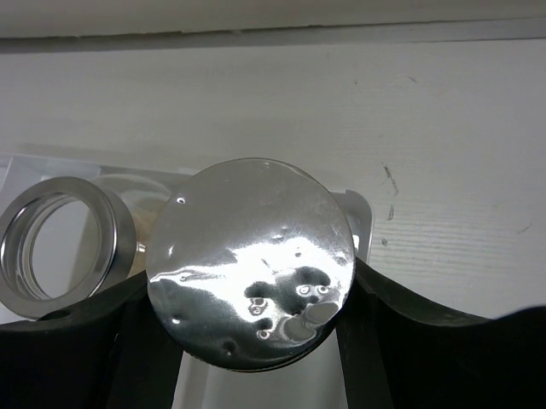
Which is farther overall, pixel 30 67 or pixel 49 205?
pixel 30 67

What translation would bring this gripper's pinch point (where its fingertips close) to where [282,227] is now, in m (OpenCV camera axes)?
(0.007, -0.014, -0.054)

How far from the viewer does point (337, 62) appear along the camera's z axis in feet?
0.93

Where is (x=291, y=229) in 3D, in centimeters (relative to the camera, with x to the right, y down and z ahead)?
(0.5, 0.6, 9.5)

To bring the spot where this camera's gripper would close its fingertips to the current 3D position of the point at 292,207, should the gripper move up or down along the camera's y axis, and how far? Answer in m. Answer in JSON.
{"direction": "up", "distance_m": 0.019}

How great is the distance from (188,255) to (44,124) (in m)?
0.30

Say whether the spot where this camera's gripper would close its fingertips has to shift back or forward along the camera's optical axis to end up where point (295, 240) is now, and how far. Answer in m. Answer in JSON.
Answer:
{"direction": "back", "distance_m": 0.055}

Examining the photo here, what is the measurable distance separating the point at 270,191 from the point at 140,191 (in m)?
0.19

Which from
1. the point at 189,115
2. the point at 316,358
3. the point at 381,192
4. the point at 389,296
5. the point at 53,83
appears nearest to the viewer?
the point at 389,296

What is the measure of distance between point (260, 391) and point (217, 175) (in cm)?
18.4

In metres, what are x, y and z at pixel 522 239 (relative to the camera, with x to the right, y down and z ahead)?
(0.171, 0.022, 0.230)

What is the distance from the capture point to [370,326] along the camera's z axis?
2.48 inches

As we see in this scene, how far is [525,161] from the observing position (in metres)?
0.24

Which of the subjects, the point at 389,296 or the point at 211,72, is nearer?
the point at 389,296

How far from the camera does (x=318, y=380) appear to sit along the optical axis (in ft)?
0.74

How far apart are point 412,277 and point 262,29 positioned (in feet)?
0.82

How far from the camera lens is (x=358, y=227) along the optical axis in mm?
230

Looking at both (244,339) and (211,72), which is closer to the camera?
(244,339)

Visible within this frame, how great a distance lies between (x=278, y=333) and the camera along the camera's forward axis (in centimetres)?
8.7

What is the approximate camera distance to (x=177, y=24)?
1.030 feet

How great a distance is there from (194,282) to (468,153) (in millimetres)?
237

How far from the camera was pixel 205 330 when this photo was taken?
3.47 inches

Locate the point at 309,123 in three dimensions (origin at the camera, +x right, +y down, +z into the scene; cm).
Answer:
(2.8, -6.7, 27.3)

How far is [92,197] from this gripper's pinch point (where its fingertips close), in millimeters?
85

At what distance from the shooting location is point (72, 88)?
1.032 feet

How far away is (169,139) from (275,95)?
0.10 meters

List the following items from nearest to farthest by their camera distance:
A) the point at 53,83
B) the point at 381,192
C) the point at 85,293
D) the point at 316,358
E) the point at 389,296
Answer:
1. the point at 389,296
2. the point at 85,293
3. the point at 316,358
4. the point at 381,192
5. the point at 53,83
